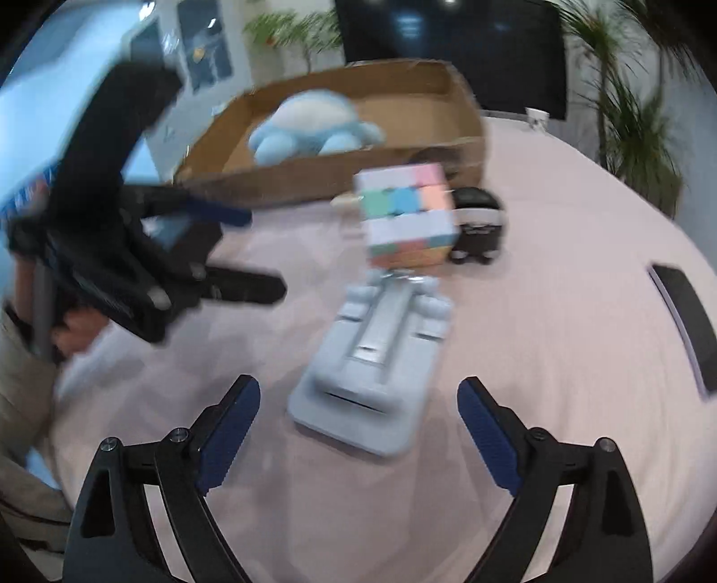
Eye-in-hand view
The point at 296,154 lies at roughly twenty-six centimetres from the camera.
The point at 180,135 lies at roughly one hundred seven centimetres from the camera.
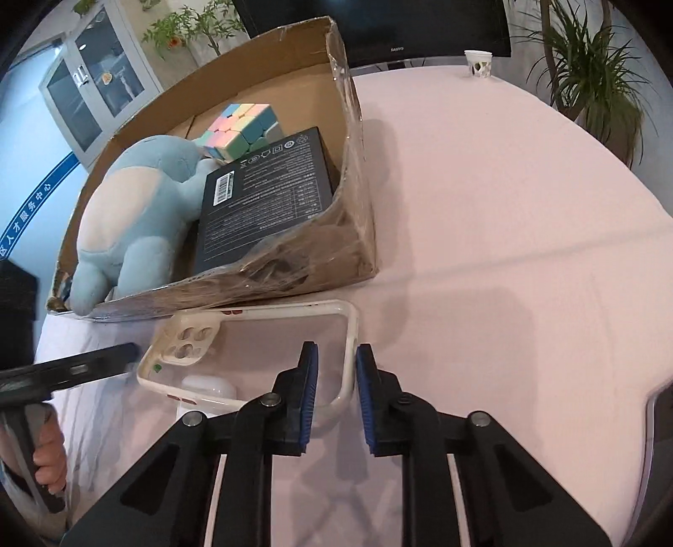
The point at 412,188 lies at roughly twenty-one centimetres from the camera.
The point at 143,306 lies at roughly fifteen centimetres from the camera.
